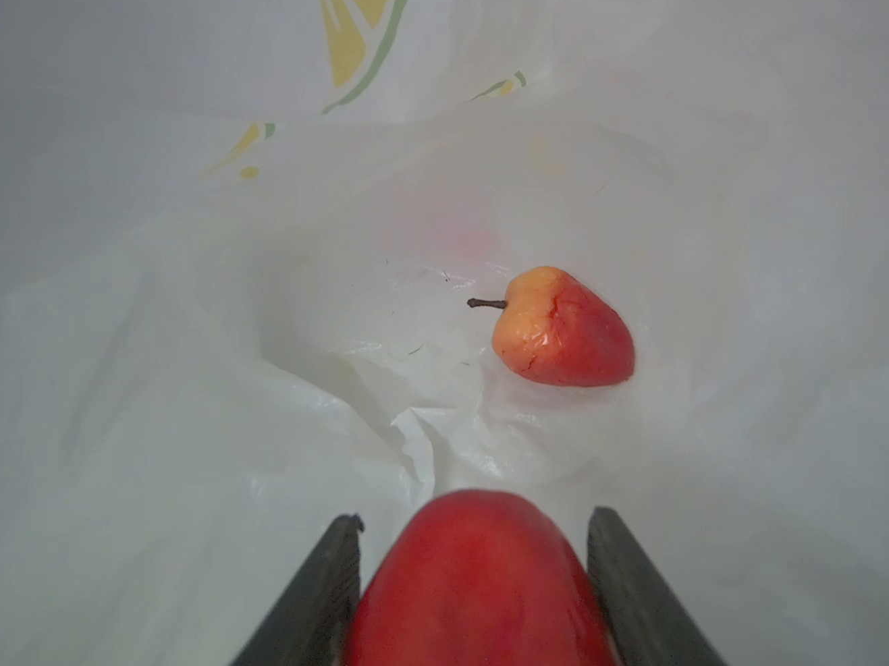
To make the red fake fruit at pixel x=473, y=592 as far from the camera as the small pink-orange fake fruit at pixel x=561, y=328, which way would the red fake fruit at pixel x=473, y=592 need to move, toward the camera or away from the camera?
Away from the camera.
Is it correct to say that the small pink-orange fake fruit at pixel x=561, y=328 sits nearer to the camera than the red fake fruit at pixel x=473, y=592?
No.
